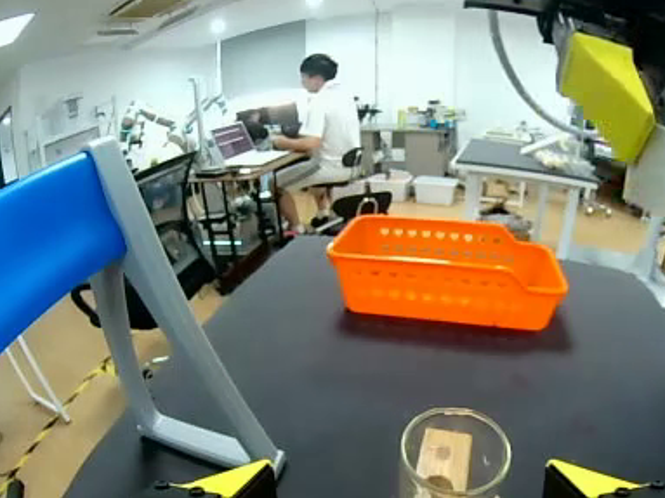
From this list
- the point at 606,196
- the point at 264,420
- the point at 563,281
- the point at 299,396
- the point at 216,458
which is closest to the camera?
the point at 216,458

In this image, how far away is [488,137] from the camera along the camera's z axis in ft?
10.404

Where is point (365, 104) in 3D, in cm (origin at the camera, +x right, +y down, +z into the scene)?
(34.9, -190.7, 458.4)

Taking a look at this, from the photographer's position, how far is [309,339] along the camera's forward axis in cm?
43.4

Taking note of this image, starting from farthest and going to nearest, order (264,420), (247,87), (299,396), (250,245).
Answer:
1. (247,87)
2. (250,245)
3. (299,396)
4. (264,420)

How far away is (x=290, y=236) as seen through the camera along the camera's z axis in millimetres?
2757

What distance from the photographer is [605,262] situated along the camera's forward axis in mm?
2006

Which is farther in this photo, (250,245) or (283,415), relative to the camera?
(250,245)

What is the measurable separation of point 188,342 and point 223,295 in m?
2.116

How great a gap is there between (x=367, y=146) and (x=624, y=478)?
4.023 meters

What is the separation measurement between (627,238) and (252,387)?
12.186 feet

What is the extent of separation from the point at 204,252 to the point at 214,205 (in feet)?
3.965

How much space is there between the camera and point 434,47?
4.332 m

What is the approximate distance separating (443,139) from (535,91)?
75.56 inches

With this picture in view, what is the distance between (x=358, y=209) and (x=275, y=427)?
4.963 feet

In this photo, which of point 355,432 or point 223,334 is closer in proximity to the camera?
point 355,432

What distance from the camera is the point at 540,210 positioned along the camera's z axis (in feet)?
8.385

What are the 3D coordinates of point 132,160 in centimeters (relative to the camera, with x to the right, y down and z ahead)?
(-268.6, -130.1, 434.1)

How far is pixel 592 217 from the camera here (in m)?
3.238

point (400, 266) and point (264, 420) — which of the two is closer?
point (264, 420)

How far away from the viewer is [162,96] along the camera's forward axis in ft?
15.863

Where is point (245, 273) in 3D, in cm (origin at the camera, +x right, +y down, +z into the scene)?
(-58.4, 14.4, 243.6)

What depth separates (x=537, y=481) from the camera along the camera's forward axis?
0.708ft
